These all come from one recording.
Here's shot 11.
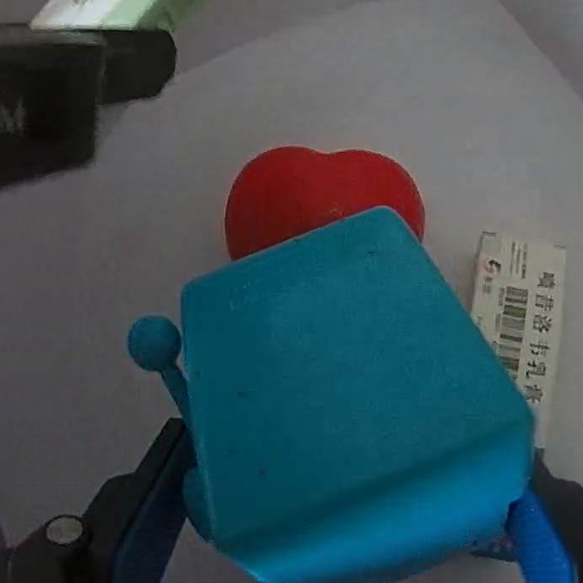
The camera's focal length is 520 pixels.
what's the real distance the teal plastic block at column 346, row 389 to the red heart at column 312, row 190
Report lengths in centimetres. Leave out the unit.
9.8
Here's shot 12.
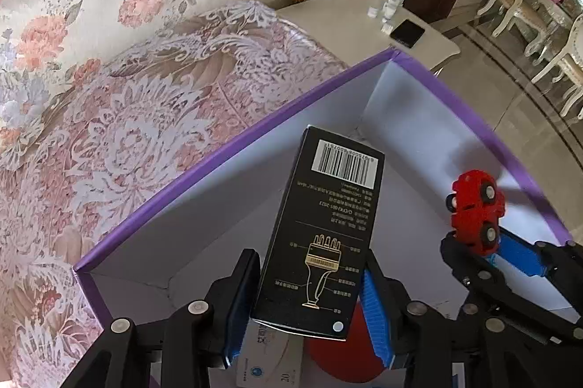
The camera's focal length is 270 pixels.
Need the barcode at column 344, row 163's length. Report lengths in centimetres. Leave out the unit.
2.7
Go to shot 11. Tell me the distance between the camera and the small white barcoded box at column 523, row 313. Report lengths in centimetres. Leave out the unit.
16.8
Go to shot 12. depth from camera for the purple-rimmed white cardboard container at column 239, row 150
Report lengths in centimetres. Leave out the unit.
13.2
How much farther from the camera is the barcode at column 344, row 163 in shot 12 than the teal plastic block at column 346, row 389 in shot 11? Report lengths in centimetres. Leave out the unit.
2.9
